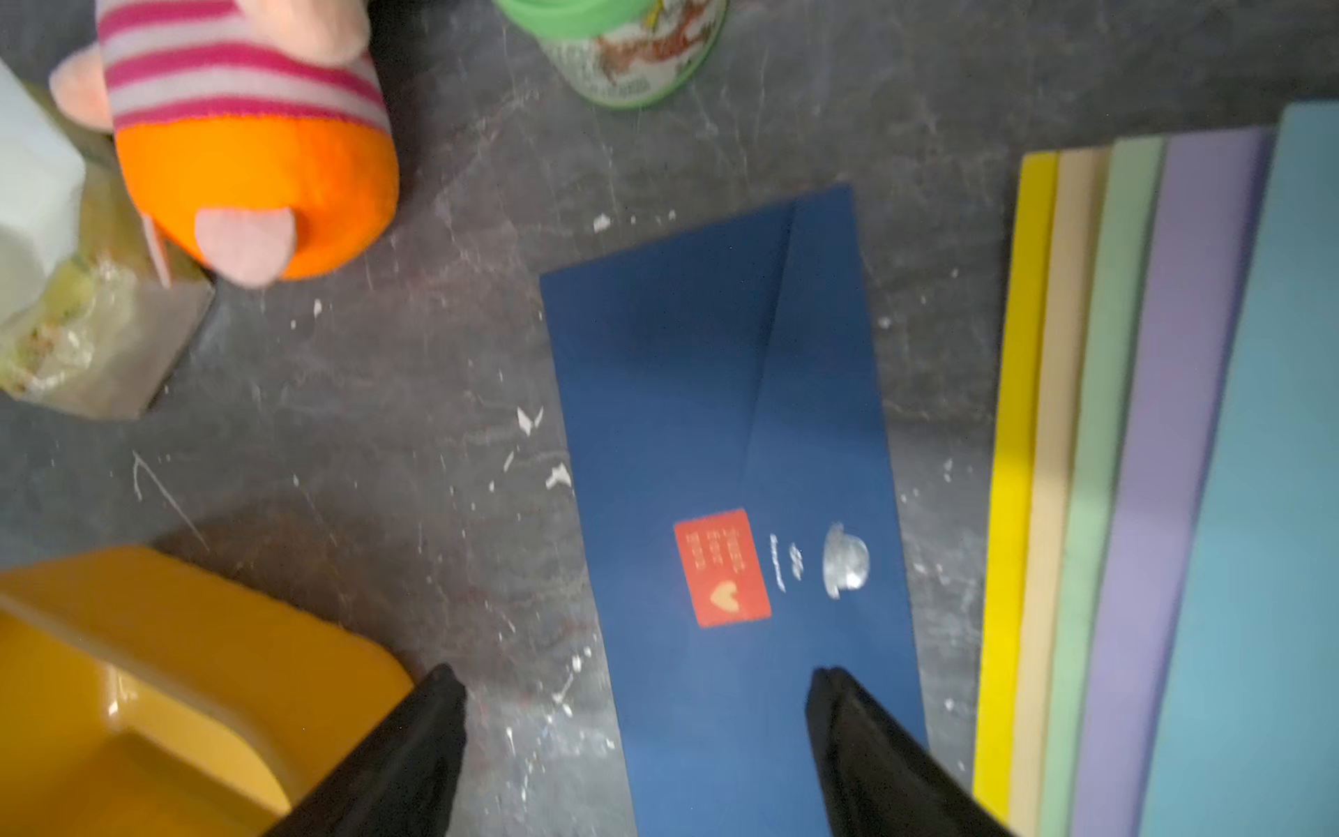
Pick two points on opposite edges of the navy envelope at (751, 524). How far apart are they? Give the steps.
Physical size ≈ 11.1 cm
Edges: (585, 550), (895, 502)
Size in the image = √((895 − 585)² + (550 − 502)²) = 314 px
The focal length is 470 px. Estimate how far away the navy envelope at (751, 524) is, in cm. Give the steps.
Distance = focal length × physical size ÷ size in the image = 470 × 11.1 ÷ 314 = 16.6 cm
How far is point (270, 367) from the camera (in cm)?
21.9
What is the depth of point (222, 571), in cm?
24.5
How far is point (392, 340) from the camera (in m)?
0.199
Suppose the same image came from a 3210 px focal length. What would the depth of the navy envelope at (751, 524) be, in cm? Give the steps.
Distance = focal length × physical size ÷ size in the image = 3210 × 11.1 ÷ 314 = 113.5 cm
